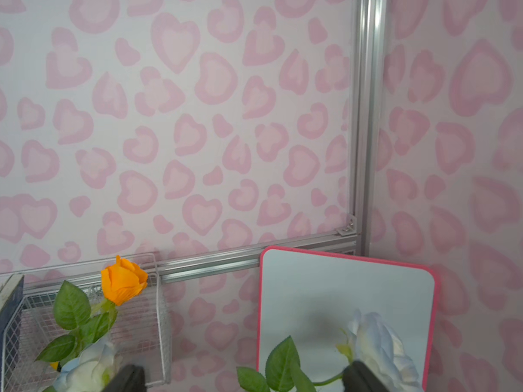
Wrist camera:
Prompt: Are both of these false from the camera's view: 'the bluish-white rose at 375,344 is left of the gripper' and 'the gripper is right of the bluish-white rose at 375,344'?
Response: yes

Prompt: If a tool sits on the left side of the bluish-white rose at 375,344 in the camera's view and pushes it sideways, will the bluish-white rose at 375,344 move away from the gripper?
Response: yes

